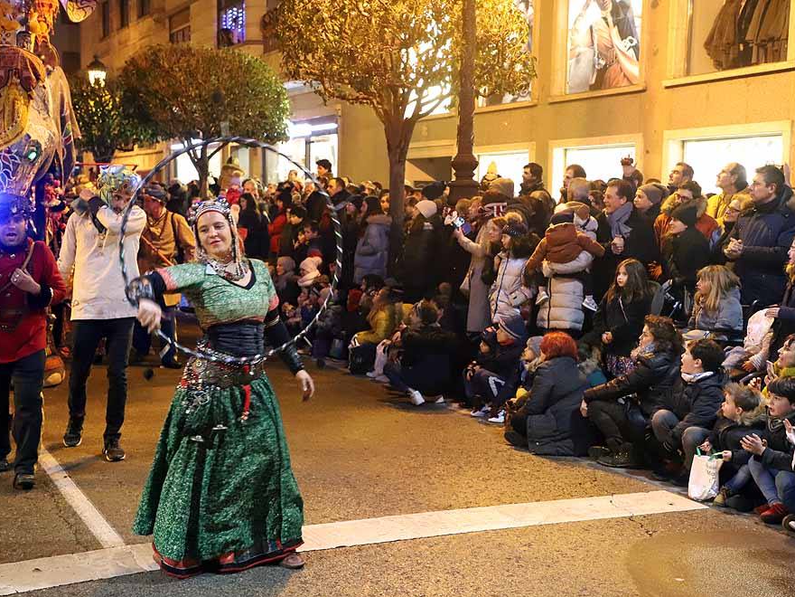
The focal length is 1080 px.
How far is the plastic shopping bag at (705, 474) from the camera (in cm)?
716.8
